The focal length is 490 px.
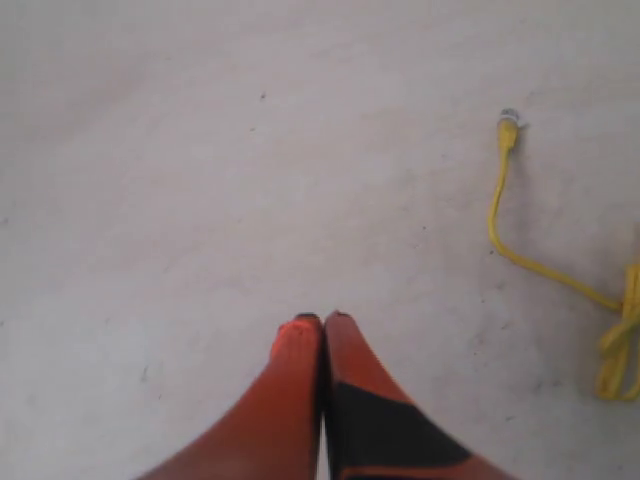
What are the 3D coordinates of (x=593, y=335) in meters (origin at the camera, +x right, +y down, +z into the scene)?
(0.177, 0.076, 0.321)

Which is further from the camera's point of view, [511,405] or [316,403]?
[511,405]

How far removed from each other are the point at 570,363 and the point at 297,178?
0.213m

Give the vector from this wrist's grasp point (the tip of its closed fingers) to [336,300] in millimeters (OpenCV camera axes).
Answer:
(10, 22, 200)

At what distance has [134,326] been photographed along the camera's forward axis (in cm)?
30.9

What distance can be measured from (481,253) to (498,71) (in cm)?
14.3

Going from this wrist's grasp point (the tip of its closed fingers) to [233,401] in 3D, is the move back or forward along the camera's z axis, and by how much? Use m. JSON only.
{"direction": "forward", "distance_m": 0.179}

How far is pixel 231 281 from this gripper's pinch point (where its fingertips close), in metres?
0.208

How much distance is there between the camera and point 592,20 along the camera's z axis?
15.45 inches

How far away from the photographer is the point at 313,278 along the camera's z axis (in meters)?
0.323

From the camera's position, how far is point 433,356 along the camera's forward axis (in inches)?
12.30

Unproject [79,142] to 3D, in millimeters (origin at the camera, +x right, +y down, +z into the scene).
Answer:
(-165, -52, 342)

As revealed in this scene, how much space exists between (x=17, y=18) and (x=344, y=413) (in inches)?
16.15

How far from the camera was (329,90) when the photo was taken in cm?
36.3

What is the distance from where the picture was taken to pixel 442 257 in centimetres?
33.1

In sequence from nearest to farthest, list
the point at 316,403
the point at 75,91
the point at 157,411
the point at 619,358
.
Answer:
the point at 316,403 → the point at 157,411 → the point at 619,358 → the point at 75,91

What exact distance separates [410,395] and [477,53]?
254mm

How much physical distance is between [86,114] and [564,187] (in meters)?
0.340

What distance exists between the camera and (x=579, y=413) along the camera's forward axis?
30.7 centimetres

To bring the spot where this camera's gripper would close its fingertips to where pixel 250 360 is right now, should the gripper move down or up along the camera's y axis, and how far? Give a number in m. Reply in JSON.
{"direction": "down", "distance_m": 0.057}

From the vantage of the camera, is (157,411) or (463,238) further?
(463,238)

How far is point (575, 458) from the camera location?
29.9 cm

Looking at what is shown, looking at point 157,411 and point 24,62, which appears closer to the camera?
point 157,411

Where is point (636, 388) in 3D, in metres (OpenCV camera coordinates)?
(0.199, 0.107, 0.311)

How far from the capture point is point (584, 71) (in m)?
0.378

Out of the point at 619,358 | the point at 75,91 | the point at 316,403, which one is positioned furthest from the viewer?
the point at 75,91

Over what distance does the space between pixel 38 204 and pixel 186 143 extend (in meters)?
0.103
